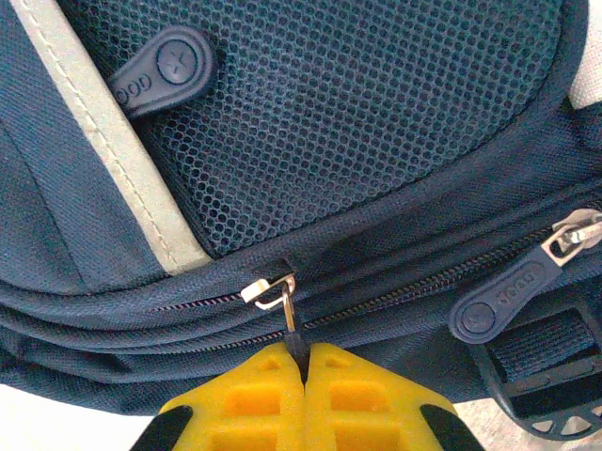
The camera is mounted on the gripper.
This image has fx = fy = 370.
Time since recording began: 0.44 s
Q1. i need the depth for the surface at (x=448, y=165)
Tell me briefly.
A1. The depth of the surface at (x=448, y=165) is 9.4 cm.

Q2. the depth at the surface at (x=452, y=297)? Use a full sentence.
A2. From where the picture was taken, the surface at (x=452, y=297) is about 10.9 cm away.

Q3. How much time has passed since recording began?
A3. 0.44 s

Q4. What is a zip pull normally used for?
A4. It is gripped to slide a zip open or shut.

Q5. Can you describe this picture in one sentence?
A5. A yellow gripper is holding a zip pull on a dark blue bag that has a mesh pocket, a pale strip and other zip pulls.

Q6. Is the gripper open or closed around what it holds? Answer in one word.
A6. Closed

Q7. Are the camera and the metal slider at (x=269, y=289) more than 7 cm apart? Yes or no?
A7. Yes.

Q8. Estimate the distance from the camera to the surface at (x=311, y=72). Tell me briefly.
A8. The surface at (x=311, y=72) sits 9.0 cm from the camera.

